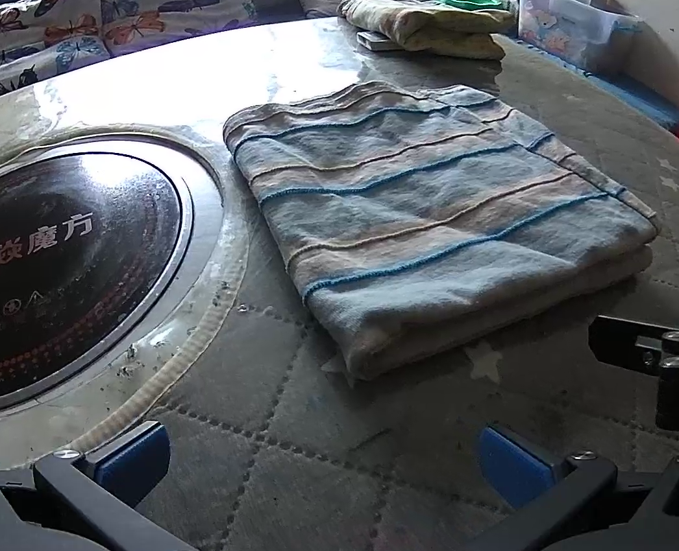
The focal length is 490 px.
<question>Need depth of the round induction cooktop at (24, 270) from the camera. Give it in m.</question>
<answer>0.239 m.</answer>
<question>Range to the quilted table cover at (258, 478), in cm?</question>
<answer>It's about 16.2 cm away.</answer>
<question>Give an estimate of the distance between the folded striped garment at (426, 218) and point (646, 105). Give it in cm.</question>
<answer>About 150.5 cm apart.</answer>
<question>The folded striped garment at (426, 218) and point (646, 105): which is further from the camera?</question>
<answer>Point (646, 105), it's more distant.</answer>
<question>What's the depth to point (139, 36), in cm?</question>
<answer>About 144.9 cm from the camera.</answer>
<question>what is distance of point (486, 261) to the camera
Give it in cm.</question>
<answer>Close to 21.7 cm.</answer>
